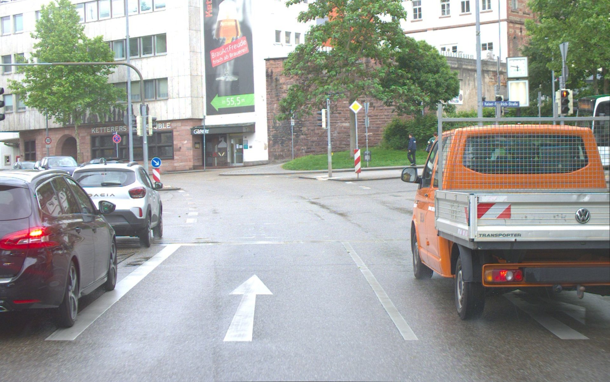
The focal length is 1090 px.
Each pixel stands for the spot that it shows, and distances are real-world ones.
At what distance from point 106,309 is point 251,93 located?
68.1 m

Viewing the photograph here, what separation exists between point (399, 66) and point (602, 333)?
52.9 meters

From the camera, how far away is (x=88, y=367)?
334 inches

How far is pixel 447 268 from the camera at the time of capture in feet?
38.6

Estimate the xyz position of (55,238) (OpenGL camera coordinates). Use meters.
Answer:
(-2.10, -0.44, -9.24)

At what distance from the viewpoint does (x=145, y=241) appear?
18.4m

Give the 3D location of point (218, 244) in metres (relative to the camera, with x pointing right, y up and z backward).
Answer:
(-1.51, -1.01, -19.53)

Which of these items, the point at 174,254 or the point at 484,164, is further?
the point at 174,254

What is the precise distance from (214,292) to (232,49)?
6820 cm

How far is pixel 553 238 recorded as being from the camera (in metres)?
9.02

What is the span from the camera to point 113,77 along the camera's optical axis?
79.9m

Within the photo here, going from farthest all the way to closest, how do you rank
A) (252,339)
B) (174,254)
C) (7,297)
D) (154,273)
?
(174,254) → (154,273) → (252,339) → (7,297)

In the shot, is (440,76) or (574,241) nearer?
(574,241)

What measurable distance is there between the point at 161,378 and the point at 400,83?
57.6 metres

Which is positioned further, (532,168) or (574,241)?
(532,168)

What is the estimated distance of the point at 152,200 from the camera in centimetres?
1853

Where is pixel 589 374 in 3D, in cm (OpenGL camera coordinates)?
(216, -139, -818)

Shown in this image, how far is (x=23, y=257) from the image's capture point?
8.96 metres

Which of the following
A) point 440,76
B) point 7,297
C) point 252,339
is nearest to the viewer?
point 7,297

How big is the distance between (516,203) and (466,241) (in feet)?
3.56

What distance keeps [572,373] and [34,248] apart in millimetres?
4431

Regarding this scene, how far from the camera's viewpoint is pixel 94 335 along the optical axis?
9.61m

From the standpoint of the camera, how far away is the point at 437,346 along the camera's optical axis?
9.26 metres
